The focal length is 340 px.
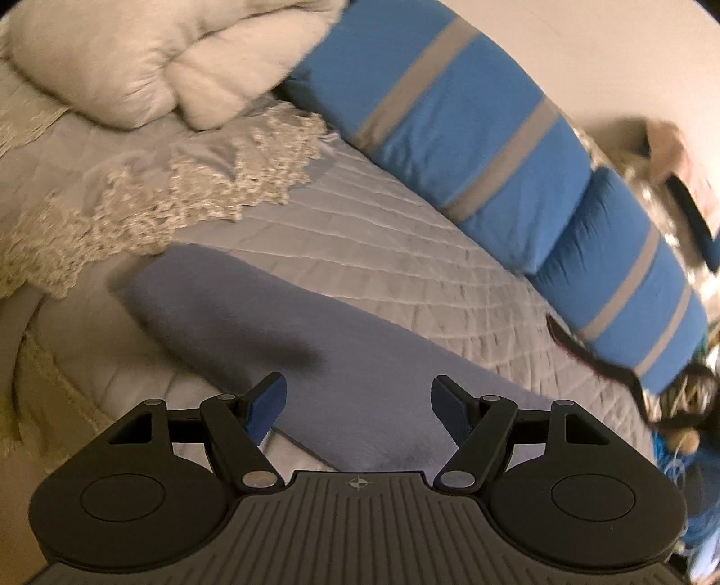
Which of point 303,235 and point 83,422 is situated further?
point 303,235

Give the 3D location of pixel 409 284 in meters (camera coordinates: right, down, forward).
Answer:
(0.057, -0.022, 0.370)

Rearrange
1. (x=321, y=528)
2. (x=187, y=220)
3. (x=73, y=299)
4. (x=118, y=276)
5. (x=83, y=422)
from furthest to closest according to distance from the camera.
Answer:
(x=187, y=220)
(x=118, y=276)
(x=73, y=299)
(x=83, y=422)
(x=321, y=528)

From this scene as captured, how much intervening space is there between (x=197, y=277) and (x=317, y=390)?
0.10 meters

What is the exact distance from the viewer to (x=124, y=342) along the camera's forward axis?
0.543 feet

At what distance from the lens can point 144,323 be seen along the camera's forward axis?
0.581ft

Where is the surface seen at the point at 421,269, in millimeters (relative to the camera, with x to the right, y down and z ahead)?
(78, -42, 408)

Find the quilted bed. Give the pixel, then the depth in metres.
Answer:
[405,252], 0.416 metres

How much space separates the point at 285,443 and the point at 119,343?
11.8 cm

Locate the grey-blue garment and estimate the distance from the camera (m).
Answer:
(315, 342), 0.210 m

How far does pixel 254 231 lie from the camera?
27.8 cm

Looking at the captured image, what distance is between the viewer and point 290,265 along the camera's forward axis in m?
0.28

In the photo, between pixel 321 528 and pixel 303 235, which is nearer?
pixel 321 528

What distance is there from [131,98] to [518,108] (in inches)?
21.94

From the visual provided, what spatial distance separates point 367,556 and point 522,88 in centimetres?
63.9

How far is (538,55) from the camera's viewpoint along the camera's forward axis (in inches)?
24.13

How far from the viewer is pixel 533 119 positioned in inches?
18.18

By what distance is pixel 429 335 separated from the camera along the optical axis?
1.082 ft

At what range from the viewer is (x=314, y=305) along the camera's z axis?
223mm
